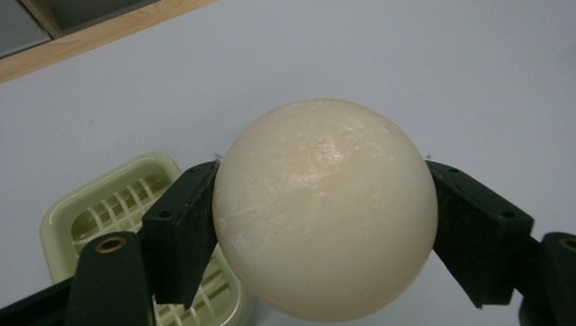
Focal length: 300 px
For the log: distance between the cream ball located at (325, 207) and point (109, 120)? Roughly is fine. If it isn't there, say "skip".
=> about 24 cm
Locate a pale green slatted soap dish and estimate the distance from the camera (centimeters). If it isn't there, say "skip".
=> (112, 209), 19 cm
